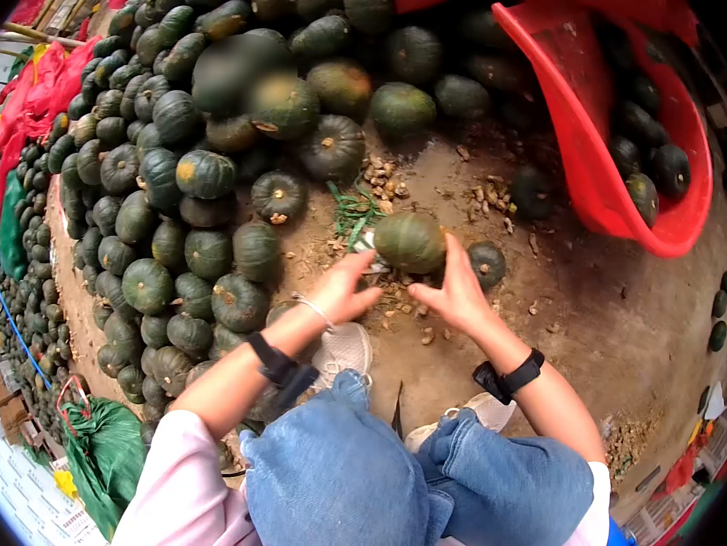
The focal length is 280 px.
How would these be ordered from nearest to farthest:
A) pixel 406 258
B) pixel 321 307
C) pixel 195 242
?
pixel 321 307 → pixel 406 258 → pixel 195 242

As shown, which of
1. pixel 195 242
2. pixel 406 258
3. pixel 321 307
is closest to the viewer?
pixel 321 307

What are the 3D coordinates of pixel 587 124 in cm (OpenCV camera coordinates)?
(25.6, -16.4, 20.4)

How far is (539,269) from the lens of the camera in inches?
17.84

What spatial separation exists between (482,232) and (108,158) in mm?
787

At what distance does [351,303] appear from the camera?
35.8 centimetres

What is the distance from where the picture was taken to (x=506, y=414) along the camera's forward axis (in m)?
0.461

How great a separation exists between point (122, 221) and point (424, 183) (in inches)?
22.87

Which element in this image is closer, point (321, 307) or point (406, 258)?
point (321, 307)

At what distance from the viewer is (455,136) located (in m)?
0.440

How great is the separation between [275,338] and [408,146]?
37.3 cm

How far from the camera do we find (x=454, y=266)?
0.357 meters

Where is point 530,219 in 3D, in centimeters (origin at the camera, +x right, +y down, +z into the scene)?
(30.2, -9.4, 43.4)

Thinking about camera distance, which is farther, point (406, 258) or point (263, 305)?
point (263, 305)

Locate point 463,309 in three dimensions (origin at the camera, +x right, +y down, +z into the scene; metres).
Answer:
(0.121, 0.045, 0.322)

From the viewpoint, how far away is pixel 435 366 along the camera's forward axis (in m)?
0.506

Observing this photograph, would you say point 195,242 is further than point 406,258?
Yes

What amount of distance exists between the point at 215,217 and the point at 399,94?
14.53 inches

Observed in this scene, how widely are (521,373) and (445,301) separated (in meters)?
0.134

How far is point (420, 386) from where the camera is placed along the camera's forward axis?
511 millimetres

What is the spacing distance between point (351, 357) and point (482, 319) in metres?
0.249

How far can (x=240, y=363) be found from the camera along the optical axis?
0.922ft

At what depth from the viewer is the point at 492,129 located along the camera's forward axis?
1.402 ft
